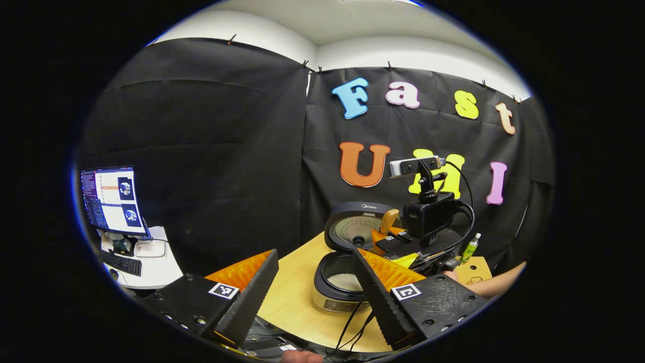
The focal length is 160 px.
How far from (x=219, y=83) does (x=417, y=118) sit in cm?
109.9

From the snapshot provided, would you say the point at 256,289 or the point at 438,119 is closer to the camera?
the point at 256,289

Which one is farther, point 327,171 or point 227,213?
point 327,171

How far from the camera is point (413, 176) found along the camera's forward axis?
81.2 centimetres

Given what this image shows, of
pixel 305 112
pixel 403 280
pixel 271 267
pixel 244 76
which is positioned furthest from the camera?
pixel 305 112

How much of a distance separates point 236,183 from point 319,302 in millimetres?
694

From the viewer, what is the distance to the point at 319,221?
1.060 meters

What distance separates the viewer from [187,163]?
1.703 ft

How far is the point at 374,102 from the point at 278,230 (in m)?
1.121

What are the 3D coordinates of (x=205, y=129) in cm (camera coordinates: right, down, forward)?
(-51.6, -27.7, 54.7)

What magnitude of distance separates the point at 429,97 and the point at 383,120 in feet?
1.250

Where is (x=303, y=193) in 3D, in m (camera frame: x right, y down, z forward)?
(-0.115, 0.074, 1.087)

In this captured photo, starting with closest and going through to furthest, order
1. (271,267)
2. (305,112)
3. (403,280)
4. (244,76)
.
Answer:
(403,280) < (271,267) < (244,76) < (305,112)

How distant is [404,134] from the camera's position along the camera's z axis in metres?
0.818

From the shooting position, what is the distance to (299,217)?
3.623 ft

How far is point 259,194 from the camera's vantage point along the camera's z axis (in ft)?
2.787

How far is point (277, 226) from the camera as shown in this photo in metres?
0.979

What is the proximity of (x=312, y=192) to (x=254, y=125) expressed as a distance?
0.597 m

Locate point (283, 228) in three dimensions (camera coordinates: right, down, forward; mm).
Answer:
(-246, 339, 1013)

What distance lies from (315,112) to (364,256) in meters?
1.065

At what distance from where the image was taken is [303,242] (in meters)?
1.135

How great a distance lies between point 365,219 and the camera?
39.8 centimetres
